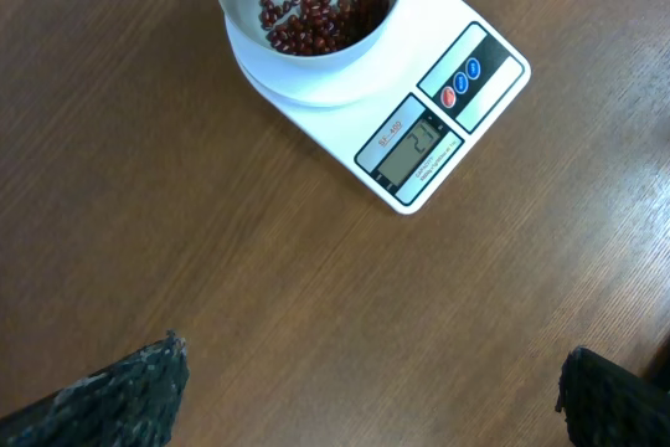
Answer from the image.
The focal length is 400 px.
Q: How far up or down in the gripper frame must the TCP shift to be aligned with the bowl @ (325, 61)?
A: Up 53 millimeters.
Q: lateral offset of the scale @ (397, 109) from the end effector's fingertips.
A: Right 13 millimeters.
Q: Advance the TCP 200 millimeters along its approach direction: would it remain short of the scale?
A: Yep.
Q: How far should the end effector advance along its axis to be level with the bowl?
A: 201 millimeters.
